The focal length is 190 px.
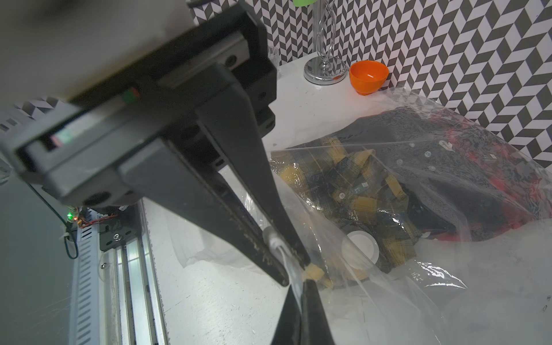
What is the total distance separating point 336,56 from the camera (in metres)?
0.690

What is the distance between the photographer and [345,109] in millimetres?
565

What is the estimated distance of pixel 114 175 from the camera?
2.50 inches

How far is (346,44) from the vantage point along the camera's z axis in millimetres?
633

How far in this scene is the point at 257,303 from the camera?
0.310m

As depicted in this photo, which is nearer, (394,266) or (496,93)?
(394,266)

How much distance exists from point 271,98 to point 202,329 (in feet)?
1.111

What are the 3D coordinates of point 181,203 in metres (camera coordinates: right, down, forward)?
(-0.038, 0.009, 0.072)

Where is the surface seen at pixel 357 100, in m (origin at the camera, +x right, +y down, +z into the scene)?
(0.221, -0.219, 0.585)

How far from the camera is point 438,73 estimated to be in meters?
0.453

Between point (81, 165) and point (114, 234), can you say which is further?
point (114, 234)

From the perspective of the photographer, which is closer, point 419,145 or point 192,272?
point 192,272

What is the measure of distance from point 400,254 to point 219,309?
30.1 centimetres

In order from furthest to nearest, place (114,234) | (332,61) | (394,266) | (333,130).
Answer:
(332,61) → (333,130) → (114,234) → (394,266)

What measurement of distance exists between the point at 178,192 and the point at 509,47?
1.858 ft

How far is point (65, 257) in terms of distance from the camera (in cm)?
36.0

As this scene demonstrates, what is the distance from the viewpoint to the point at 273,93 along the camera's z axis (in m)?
0.106

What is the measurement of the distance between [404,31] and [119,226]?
760 millimetres

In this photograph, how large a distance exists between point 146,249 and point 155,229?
3.7 cm

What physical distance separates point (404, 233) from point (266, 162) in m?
0.325

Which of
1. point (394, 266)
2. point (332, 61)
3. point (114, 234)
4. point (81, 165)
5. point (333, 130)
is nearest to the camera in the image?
point (81, 165)

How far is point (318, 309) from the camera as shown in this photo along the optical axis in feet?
0.228

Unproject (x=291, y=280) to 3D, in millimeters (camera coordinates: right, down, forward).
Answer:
(3, 43, 86)
